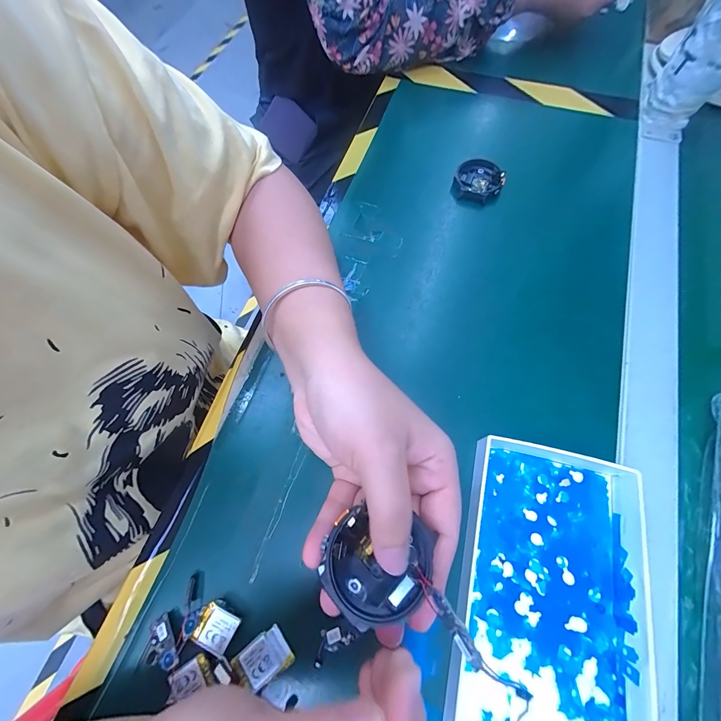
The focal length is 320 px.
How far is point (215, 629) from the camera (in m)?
0.198
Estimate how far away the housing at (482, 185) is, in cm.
33.1
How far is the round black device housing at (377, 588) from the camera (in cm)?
15.1
